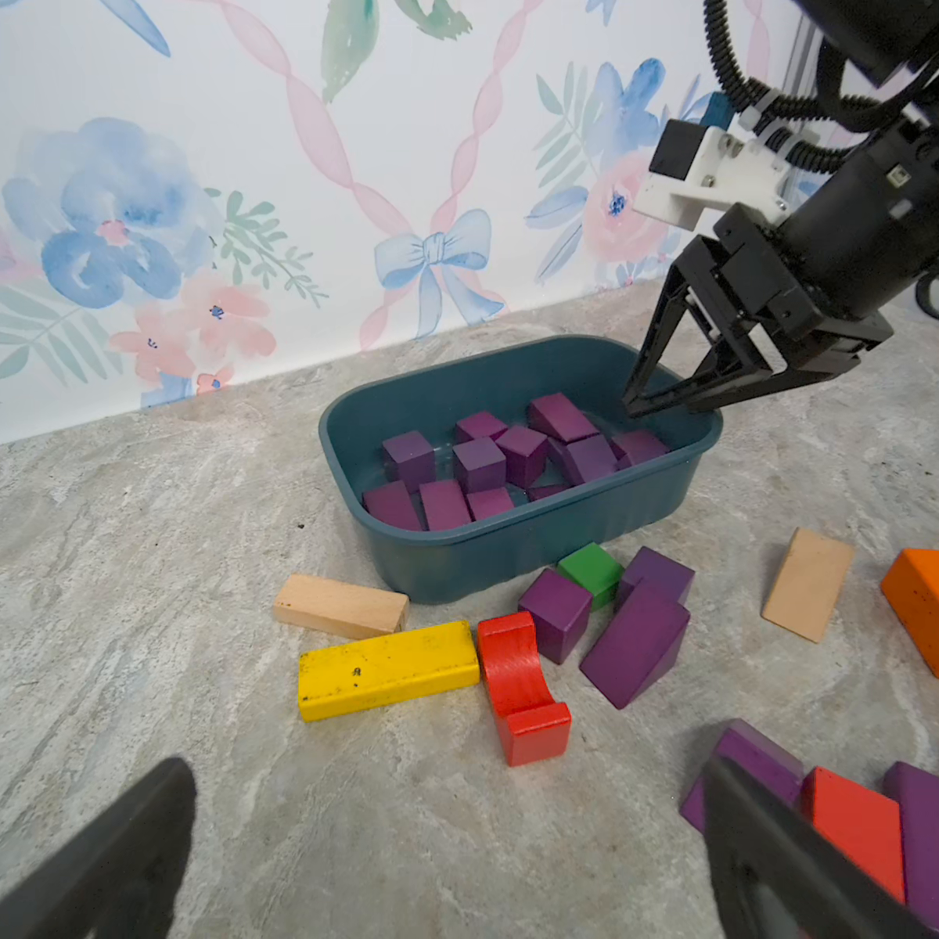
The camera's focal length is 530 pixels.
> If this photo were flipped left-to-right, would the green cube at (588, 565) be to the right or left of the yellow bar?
left
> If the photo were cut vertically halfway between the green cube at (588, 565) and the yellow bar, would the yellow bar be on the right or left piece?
left
